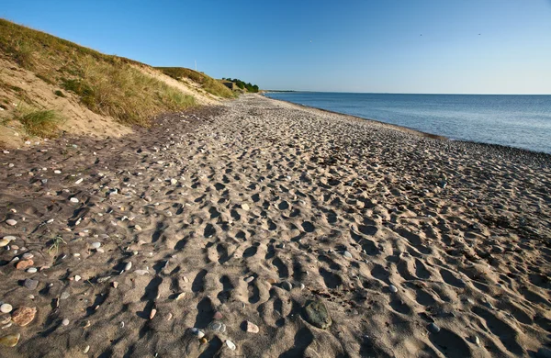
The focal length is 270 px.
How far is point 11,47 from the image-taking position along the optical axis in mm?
10234

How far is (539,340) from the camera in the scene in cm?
302

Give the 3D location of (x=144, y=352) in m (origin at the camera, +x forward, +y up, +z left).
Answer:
(2.51, -1.60, 1.20)

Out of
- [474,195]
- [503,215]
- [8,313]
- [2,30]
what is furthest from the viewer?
[2,30]

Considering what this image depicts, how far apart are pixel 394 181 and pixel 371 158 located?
2.63m

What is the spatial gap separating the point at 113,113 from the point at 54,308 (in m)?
10.0

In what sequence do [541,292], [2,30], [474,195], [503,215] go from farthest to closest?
[2,30] → [474,195] → [503,215] → [541,292]

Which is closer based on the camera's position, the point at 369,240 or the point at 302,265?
the point at 302,265

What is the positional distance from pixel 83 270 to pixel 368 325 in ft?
11.3

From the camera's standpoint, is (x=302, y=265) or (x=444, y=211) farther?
(x=444, y=211)

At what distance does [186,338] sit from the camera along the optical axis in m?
2.68

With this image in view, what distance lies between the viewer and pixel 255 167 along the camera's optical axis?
26.7 feet

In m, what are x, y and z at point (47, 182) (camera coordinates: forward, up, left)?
(5.21, -0.06, 4.37)

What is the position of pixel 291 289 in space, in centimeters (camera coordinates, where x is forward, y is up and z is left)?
(350, -142, -21)

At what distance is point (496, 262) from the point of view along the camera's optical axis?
4.45m

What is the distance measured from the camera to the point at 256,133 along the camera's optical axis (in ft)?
43.9

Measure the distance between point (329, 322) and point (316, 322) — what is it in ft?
0.48

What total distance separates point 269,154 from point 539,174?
989 centimetres

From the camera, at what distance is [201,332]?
107 inches

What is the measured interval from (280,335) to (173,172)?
5.28 metres

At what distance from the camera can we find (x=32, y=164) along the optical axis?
224 inches

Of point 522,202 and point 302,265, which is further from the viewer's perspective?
point 522,202

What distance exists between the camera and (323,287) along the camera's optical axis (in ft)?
11.8
